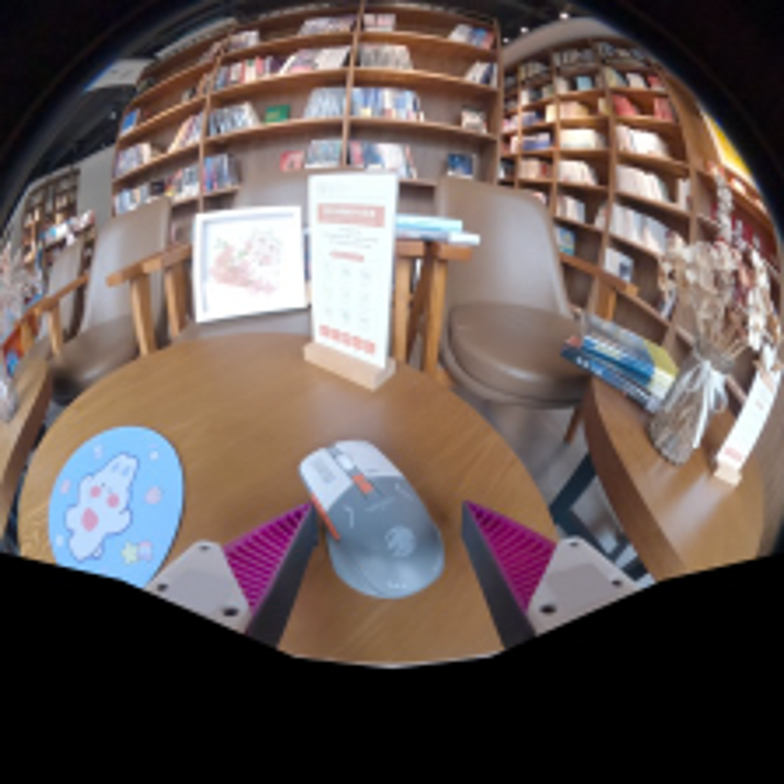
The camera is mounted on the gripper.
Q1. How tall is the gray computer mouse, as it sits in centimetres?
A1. About 3.6 centimeters

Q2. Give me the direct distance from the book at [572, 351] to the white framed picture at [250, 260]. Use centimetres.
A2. About 73.0 centimeters

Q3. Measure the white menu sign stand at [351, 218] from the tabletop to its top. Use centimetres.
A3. About 20.4 centimeters

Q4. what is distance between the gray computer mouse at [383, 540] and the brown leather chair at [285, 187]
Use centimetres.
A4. About 95.9 centimeters

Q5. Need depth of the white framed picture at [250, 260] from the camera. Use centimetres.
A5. About 66.1 centimeters

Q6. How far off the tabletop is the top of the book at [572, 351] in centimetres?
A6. About 2.5 centimeters

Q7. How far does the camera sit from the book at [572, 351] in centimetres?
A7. About 40.5 centimeters

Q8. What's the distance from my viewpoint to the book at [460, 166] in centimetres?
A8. About 143.2 centimeters

